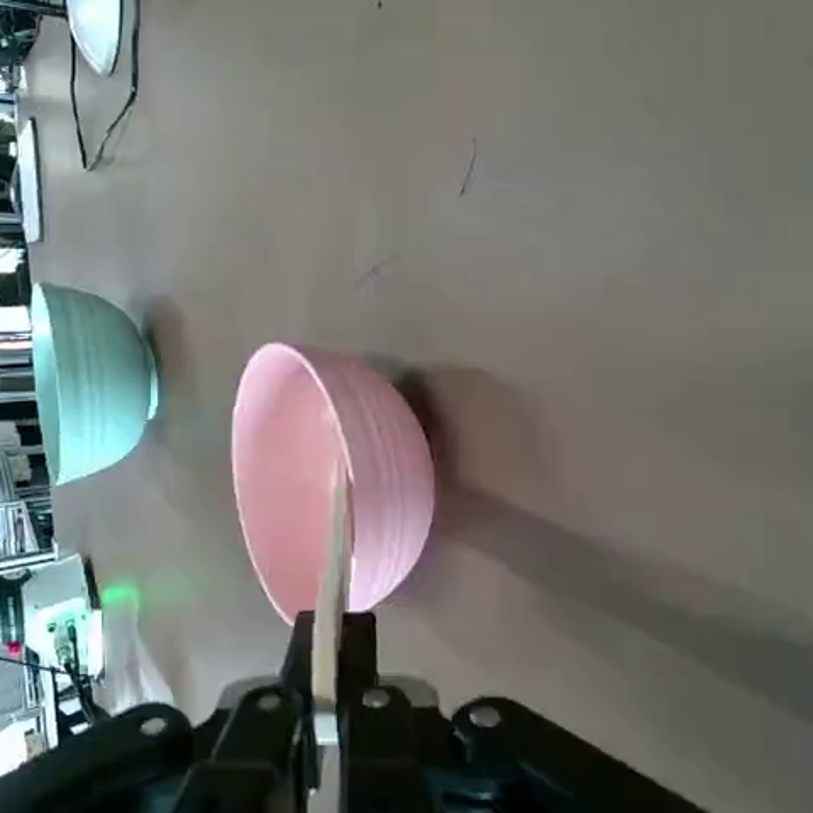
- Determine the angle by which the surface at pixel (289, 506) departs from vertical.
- 25 deg
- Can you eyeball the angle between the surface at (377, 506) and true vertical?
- 17 deg
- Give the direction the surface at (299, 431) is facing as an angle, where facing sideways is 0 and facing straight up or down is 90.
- 31 deg
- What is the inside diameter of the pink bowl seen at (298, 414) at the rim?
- 114 mm
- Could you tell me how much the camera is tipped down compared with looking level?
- 35 deg
